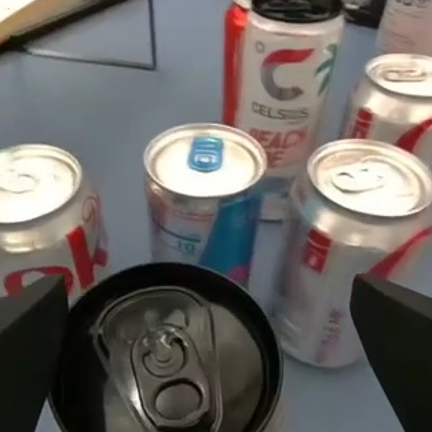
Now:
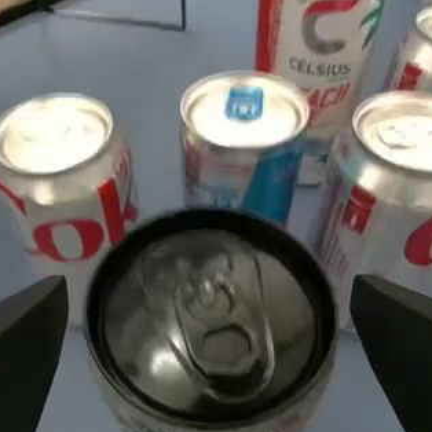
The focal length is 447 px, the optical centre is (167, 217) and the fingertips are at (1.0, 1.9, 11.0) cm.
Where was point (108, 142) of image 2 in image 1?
[76, 191]
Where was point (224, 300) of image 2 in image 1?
[178, 354]
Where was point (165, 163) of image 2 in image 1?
[133, 208]
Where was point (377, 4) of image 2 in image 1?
[330, 55]
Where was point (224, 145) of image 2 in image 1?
[187, 194]
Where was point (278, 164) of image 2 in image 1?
[239, 211]
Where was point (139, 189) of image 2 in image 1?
[108, 232]
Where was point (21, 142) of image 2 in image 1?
out of view
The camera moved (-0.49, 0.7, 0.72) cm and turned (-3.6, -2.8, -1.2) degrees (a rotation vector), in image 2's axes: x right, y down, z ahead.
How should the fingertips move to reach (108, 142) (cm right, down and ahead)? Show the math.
Same point in image 1: (76, 191)
Lens distortion: small
Corrected for the turn = (76, 191) rotated by (3.6, 2.8, 1.2) degrees = (99, 161)
Disparity in y = 161 − 142 = 19 px
Pixels from centre = 161 − 217 = -56 px
Depth = (focal length × move down − pixels from centre × move ahead) / disparity = (447 × 0.7 − (-56) × 0.72) / 19 = (312.9 − (-40.32)) / 19 = 353.22 / 19 = 18.6 cm
Right of the camera = (x − centre x) × depth / focal length = (108 − 167) × 18.6 / 447 = -2.5 cm
Down from the camera = (y − centre y) × depth / focal length = (142 − 217) × 18.6 / 447 = -3.1 cm
From the fingertips = (right, down, depth) − fingertips = (-2.5, -3.1, 18.6) − (1.0, 1.9, 11.0) = (-3.5, -5.0, 7.6) cm
Would the fingertips close on that exact spot? no
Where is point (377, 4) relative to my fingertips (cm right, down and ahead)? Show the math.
Same point in image 1: (330, 55)
Lens distortion: small
Corrected for the turn = (330, 55) rotated by (3.6, 2.8, 1.2) degrees = (364, 23)
Disparity in y = 23 − 4 = 19 px
Pixels from centre = 23 − 217 = -194 px
Depth = (focal length × move down − pixels from centre × move ahead) / disparity = (447 × 0.7 − (-194) × 0.72) / 19 = (312.9 − (-139.68)) / 19 = 452.58 / 19 = 23.8 cm
Right of the camera ≈ 11.3 cm
Down from the camera ≈ -11.5 cm
From the fingertips = (right, down, depth) − fingertips = (11.3, -11.5, 23.8) − (1.0, 1.9, 11.0) = (10.3, -13.4, 12.8) cm
Would the fingertips close on that exact spot? no
